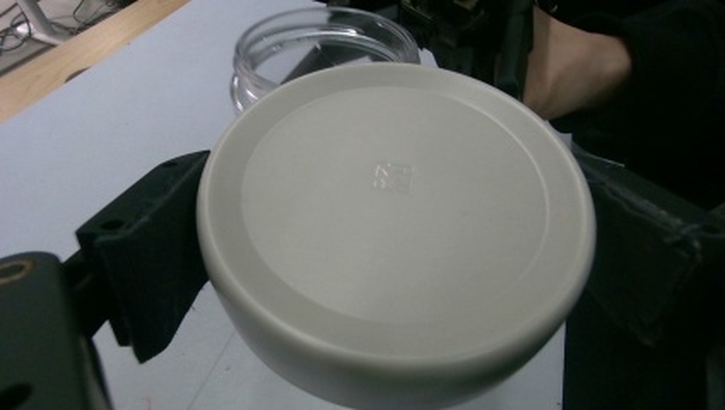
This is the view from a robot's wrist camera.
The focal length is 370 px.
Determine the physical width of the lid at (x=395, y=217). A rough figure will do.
About 8 cm, judging by the image.
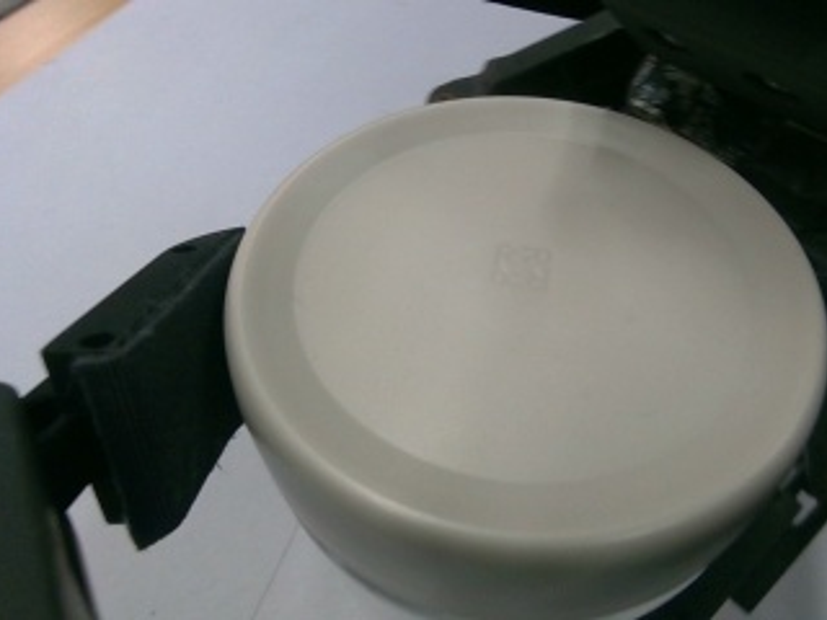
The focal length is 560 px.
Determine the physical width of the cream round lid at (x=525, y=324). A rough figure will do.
About 8 cm, judging by the image.
